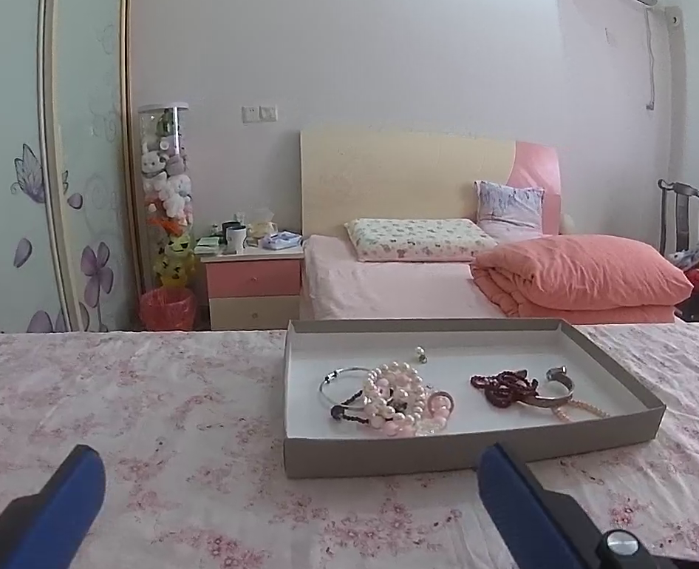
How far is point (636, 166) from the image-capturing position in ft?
8.594

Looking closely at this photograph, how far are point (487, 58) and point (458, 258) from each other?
125.3 cm

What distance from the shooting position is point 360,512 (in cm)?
26.4

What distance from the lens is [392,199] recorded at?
7.699 feet

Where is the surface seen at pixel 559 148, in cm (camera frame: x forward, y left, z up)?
(250.2, -130.6, 84.7)

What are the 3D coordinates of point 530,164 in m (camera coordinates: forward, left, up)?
(2.414, -1.049, 0.696)

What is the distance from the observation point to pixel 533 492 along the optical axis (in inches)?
3.36

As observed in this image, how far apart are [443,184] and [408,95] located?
0.515m

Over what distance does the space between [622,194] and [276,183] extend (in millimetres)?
2273

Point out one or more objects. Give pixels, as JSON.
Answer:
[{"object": "grey tray", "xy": [472, 455]}, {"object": "thin pearl strand", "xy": [582, 411]}, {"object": "dark red bead strand", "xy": [505, 385]}, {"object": "silver bangle", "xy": [344, 379]}, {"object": "tiny ring", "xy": [418, 351]}]

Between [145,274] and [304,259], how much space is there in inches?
36.09

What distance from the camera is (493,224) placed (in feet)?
7.568

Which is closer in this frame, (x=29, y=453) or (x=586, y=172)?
(x=29, y=453)

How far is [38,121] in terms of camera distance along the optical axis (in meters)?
1.207

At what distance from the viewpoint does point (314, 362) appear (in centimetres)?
45.3

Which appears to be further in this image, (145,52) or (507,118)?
(507,118)

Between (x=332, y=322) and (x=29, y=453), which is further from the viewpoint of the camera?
(x=332, y=322)

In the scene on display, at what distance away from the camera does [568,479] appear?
290 mm
